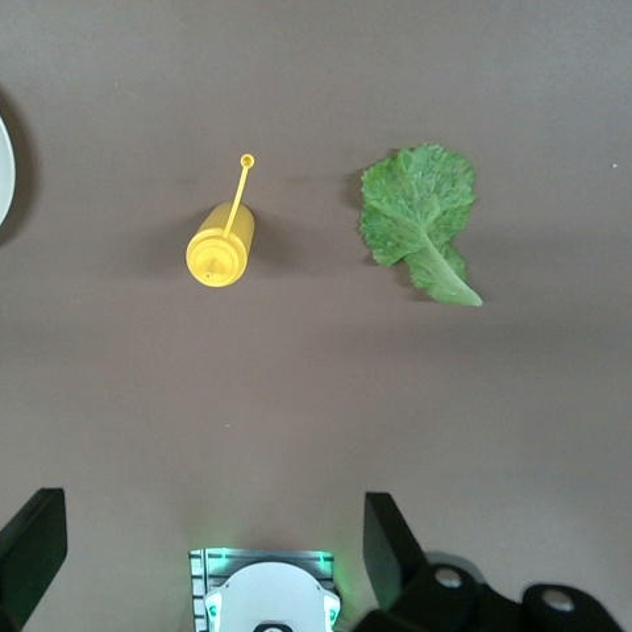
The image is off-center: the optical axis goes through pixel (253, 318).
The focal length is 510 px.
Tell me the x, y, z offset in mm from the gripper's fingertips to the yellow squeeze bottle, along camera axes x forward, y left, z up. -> (217, 15, 113)
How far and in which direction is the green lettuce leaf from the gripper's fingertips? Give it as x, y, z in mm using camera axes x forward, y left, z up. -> (327, -169, 180)
